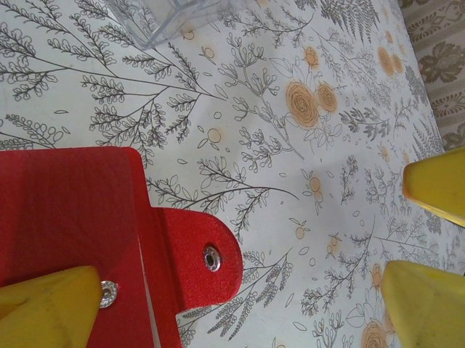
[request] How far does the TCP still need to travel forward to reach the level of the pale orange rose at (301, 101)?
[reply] 0.162 m
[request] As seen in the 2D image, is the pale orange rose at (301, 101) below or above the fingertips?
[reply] above
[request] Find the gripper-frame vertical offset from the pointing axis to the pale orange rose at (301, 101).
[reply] up: 0.026 m
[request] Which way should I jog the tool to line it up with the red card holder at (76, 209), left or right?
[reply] left
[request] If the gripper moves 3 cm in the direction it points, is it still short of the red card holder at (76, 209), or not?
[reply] no
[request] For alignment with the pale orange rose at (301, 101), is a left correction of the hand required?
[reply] no
